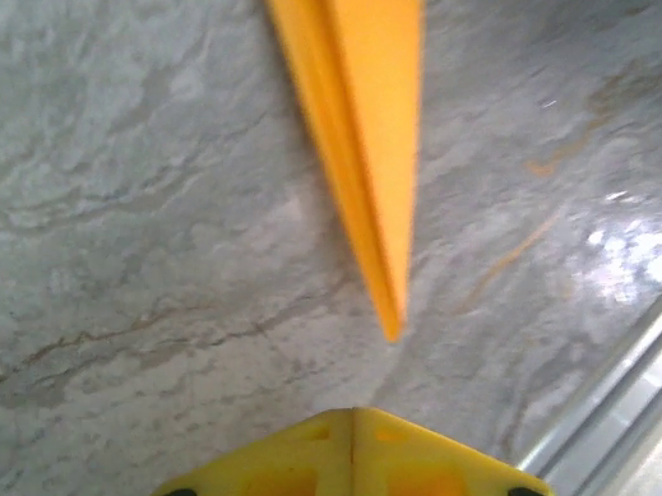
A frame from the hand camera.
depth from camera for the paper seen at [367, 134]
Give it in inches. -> Approximately 3in.
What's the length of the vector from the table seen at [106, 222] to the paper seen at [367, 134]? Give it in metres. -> That's roughly 0.04m.
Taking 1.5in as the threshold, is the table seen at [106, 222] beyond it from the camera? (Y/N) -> Y.
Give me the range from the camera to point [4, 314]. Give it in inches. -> It's 3in away.
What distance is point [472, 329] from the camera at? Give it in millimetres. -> 127mm from the camera.
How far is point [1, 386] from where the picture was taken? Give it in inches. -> Roughly 3in from the viewpoint.
